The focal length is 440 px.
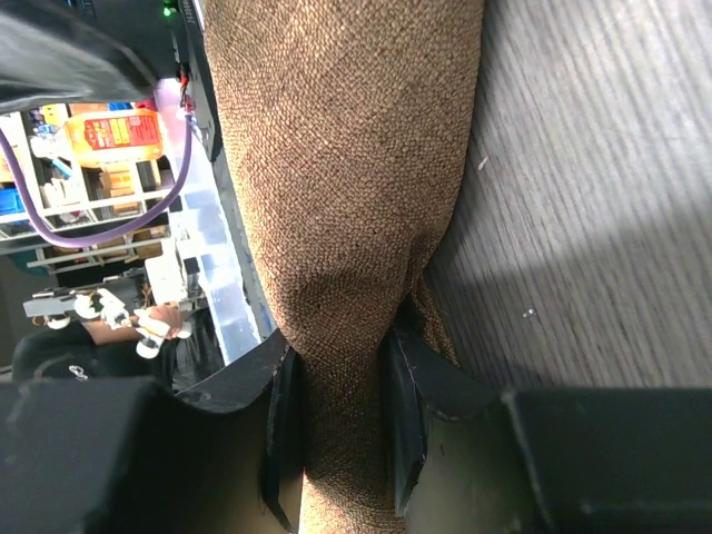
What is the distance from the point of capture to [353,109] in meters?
0.085

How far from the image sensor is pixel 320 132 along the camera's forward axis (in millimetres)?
88

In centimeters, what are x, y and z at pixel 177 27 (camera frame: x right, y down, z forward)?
(-13.6, -18.0, 32.5)

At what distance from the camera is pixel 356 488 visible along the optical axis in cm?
11.2

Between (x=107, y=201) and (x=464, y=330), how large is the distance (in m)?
3.860

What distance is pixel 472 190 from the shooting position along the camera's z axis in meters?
0.102

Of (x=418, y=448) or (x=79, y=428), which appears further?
(x=418, y=448)

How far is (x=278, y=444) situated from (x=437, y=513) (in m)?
0.029

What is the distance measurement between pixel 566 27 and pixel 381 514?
0.118 m

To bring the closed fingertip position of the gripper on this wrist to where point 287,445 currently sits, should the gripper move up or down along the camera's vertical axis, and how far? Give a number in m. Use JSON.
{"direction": "down", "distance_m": 0.018}

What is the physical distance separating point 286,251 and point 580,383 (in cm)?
6.7

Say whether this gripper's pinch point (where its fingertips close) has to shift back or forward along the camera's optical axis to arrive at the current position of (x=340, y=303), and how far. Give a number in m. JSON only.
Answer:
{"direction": "back", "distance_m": 0.049}

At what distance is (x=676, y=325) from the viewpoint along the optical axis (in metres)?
0.067

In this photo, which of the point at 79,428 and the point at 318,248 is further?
the point at 318,248

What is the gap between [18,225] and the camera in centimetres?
308.0

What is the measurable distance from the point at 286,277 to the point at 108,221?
4.024 m

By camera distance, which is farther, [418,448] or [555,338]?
[555,338]

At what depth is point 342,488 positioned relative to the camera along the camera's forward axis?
0.368ft

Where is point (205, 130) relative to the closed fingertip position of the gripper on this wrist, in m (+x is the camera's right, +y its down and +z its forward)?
(-0.124, -0.131, 0.211)

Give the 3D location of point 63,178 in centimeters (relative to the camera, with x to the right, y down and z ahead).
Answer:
(-219.2, -65.6, 321.7)

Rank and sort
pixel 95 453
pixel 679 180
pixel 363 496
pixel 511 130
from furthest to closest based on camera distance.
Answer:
pixel 363 496 → pixel 511 130 → pixel 679 180 → pixel 95 453

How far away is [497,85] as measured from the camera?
0.087 m

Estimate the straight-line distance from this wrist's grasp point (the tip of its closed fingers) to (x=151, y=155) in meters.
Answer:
0.780

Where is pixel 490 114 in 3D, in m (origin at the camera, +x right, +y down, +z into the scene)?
(0.028, -0.032, 0.091)

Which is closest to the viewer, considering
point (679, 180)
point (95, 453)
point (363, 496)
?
point (95, 453)

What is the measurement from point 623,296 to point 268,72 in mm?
79

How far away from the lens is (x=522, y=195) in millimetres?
88
